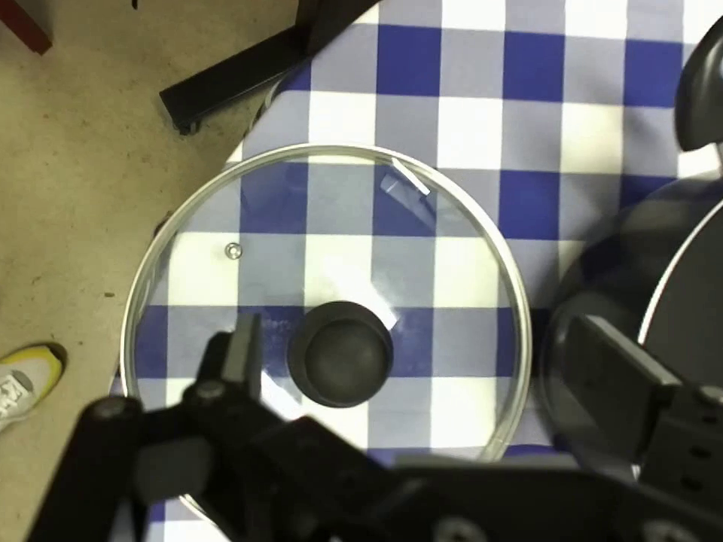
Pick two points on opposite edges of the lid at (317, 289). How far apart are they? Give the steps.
Actual size ~ 23.6 cm
Opposite edges: (147, 252), (530, 336)
Size in pixels = sqrt((530 - 147)**2 + (336 - 252)**2) = 392 px
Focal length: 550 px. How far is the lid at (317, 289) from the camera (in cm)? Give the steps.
Depth = focal length * actual size / size in pixels = 550 * 23.6 / 392 = 33.1 cm
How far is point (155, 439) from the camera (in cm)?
10.8
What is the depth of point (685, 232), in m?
0.254
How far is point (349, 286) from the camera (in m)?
0.347
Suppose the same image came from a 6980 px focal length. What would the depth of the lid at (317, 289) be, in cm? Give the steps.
Depth = focal length * actual size / size in pixels = 6980 * 23.6 / 392 = 420.2 cm
